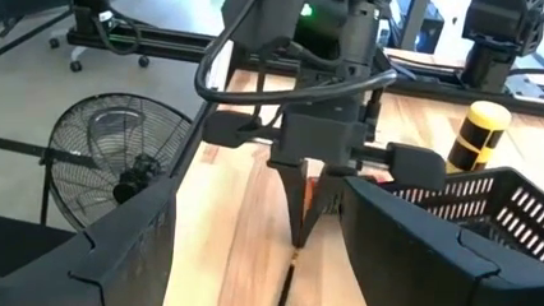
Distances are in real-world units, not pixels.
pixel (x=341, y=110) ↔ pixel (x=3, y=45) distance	278.5 centimetres.
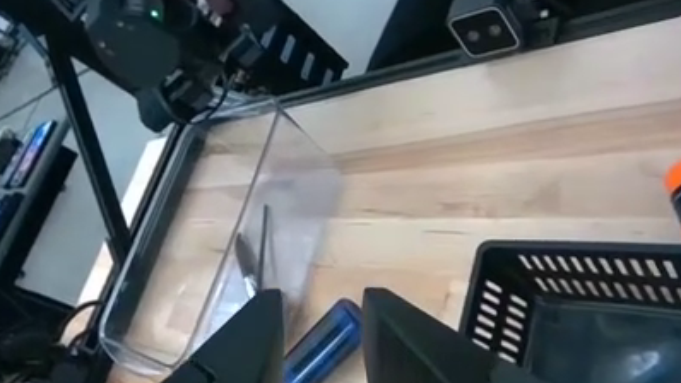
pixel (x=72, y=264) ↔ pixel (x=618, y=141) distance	298.7 centimetres.
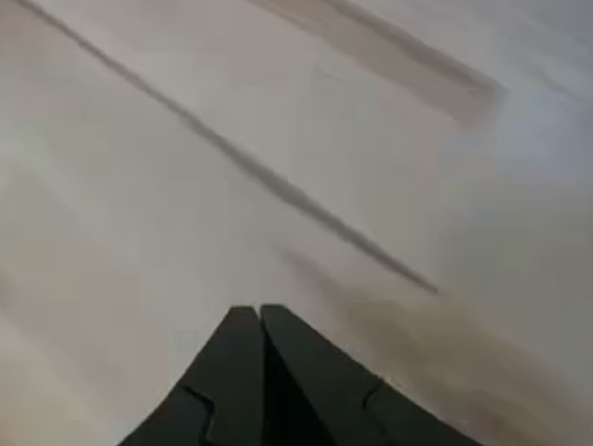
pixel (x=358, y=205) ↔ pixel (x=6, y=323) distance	11.7 centimetres.
